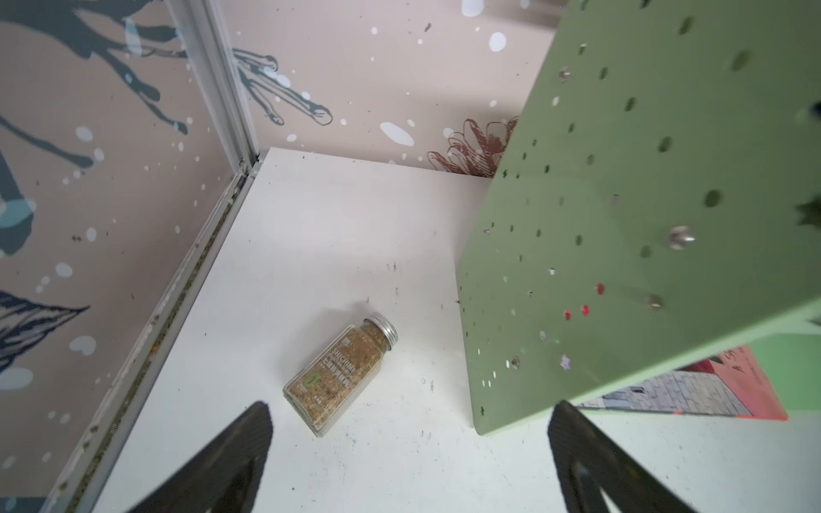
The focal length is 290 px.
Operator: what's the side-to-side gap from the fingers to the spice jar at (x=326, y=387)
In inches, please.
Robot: About 2.9 in left.
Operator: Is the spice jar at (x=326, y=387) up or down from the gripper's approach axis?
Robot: The gripper should go down.
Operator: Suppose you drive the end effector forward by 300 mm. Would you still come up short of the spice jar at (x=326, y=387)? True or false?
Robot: false
